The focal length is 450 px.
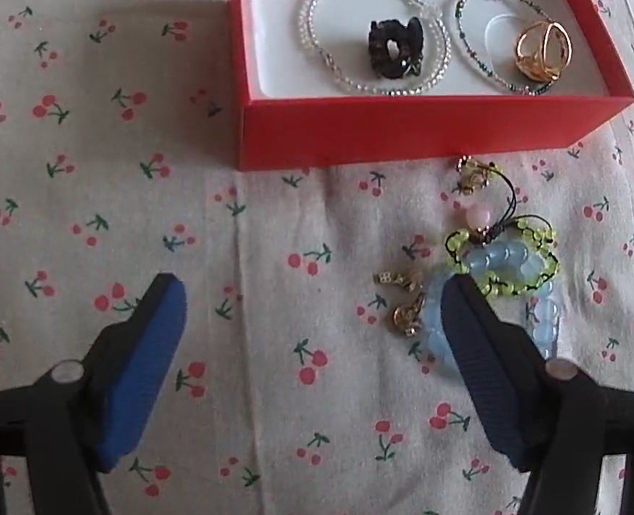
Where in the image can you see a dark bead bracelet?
[465,54]

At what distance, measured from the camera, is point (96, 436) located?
0.067 metres

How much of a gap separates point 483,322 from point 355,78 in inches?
4.10

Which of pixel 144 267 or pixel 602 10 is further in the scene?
pixel 602 10

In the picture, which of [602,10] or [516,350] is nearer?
[516,350]

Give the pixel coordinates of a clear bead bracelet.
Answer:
[323, 3]

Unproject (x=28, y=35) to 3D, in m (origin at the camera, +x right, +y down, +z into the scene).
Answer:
(-0.137, -0.097, 0.159)

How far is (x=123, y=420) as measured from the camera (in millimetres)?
75

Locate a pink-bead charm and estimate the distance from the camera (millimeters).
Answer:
[479,215], 196 millimeters

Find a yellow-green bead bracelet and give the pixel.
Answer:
(537, 272)

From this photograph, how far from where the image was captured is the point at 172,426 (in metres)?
0.155

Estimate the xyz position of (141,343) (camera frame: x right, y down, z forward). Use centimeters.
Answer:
(-3.6, 1.9, 8.8)

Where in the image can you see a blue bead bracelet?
(545, 330)

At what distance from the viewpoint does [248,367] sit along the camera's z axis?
0.544 ft

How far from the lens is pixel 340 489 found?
0.528 feet

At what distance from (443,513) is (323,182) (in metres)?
0.154

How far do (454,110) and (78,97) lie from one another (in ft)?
0.501

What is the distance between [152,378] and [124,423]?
0.018 metres

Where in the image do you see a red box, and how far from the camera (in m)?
[432,130], 0.163 m

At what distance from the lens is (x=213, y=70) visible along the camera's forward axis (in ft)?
0.587

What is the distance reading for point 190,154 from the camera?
171 mm

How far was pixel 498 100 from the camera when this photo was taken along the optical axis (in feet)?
0.469

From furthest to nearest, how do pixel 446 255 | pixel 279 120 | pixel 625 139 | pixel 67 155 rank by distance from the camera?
pixel 625 139 → pixel 446 255 → pixel 67 155 → pixel 279 120
